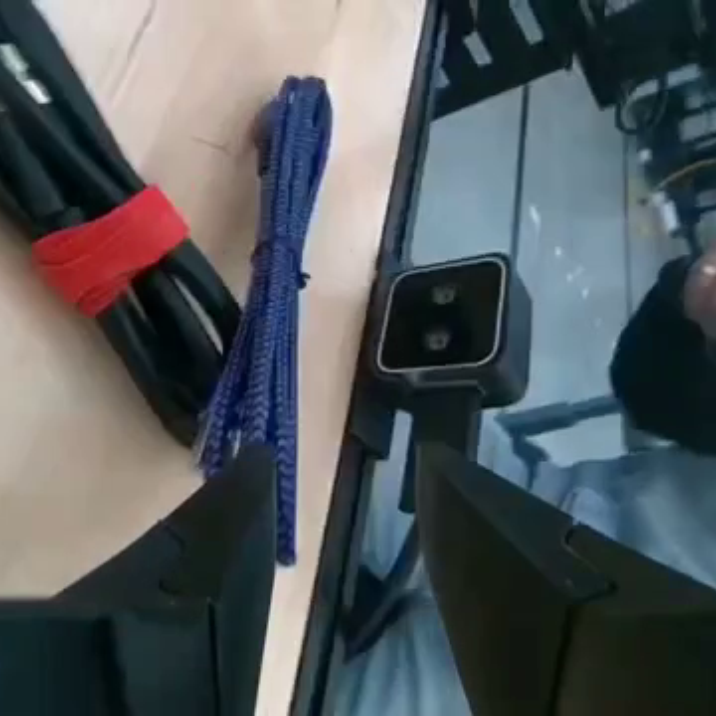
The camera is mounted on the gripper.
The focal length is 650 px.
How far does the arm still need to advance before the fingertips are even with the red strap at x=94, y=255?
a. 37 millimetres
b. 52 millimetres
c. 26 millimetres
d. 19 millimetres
a. 37 millimetres

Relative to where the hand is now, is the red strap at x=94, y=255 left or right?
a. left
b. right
a. left

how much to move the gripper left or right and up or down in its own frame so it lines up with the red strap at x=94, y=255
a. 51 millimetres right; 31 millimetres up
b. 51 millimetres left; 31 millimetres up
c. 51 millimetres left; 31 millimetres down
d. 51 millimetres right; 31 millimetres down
b. 51 millimetres left; 31 millimetres up

